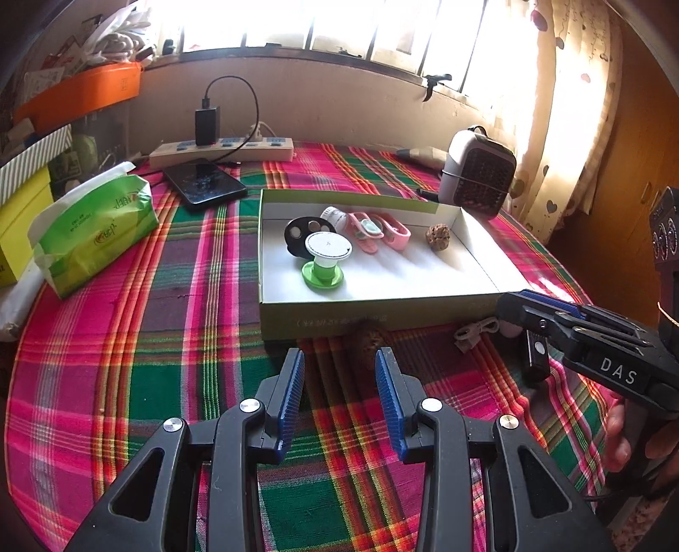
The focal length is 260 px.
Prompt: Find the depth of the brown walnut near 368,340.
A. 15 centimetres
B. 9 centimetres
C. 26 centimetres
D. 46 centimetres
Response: A

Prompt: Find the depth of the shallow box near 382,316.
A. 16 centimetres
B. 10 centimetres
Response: A

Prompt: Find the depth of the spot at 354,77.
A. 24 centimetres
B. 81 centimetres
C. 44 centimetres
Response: C

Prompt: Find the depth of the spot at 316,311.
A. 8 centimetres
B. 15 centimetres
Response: B

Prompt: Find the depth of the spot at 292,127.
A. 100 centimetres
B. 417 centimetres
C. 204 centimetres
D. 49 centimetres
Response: D

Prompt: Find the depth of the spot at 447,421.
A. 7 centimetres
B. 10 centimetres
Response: A

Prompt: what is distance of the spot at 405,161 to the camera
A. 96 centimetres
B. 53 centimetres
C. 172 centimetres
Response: B

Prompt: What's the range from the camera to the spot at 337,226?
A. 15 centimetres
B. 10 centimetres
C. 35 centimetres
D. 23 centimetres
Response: D

